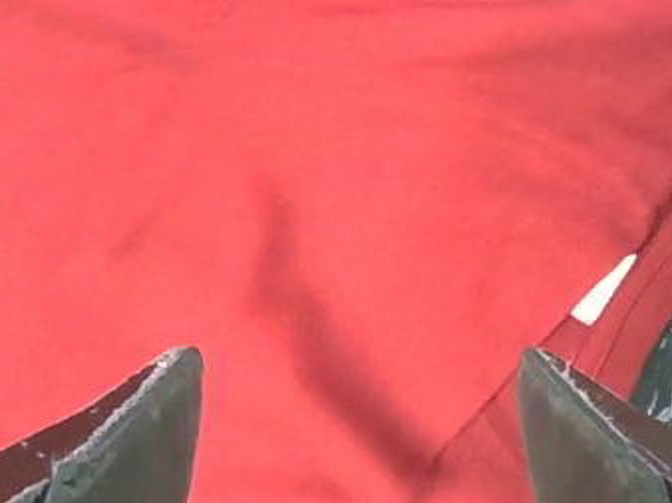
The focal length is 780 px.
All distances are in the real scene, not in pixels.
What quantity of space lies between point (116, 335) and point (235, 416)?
67 millimetres

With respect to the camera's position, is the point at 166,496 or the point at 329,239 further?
the point at 329,239

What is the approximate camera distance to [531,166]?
12.44 inches

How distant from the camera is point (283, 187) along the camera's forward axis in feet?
1.10

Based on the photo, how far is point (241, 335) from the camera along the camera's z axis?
34.2 cm

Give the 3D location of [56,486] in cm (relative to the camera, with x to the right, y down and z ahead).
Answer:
(-3.0, 2.6, 8.5)

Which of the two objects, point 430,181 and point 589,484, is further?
point 430,181

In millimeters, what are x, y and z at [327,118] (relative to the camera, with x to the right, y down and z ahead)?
(-4, -57, 333)

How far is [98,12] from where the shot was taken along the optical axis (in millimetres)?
355

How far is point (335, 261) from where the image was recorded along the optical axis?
33.2 cm

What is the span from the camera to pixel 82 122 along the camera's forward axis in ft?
1.17

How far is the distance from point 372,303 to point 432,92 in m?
0.09

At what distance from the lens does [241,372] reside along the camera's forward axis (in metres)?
0.34

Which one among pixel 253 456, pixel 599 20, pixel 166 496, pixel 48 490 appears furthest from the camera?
pixel 253 456

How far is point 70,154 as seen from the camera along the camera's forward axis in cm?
35.8

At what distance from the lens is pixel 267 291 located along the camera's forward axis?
0.34 meters

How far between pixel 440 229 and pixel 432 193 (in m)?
0.01

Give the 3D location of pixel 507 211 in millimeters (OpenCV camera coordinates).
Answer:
(71, -16, 318)

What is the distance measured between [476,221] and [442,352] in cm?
5.6

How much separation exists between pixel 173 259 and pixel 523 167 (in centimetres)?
15.6

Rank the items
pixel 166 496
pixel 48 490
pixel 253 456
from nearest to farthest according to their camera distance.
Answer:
pixel 48 490
pixel 166 496
pixel 253 456

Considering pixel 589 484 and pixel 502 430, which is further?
pixel 502 430

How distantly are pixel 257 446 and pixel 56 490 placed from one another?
265 millimetres
